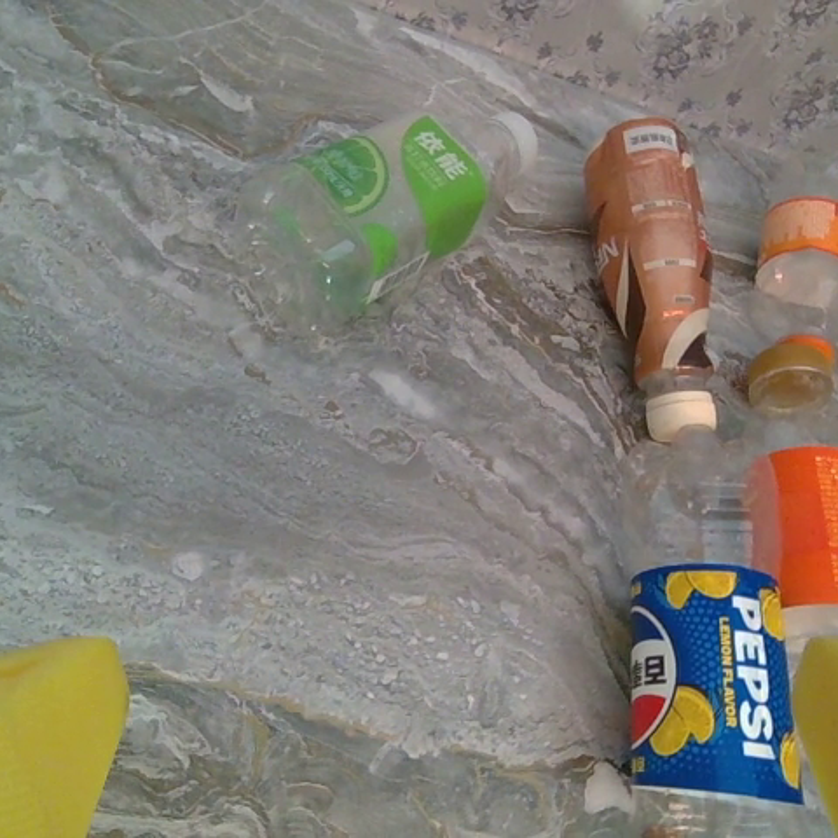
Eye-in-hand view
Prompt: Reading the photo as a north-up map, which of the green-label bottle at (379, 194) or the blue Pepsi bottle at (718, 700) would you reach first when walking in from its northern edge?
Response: the green-label bottle

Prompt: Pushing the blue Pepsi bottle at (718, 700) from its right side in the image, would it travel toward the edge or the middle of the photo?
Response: the middle

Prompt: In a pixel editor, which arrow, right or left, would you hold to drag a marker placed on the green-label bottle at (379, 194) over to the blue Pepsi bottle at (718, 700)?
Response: right

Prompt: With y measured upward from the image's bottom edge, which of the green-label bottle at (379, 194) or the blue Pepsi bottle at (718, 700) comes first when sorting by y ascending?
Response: the blue Pepsi bottle

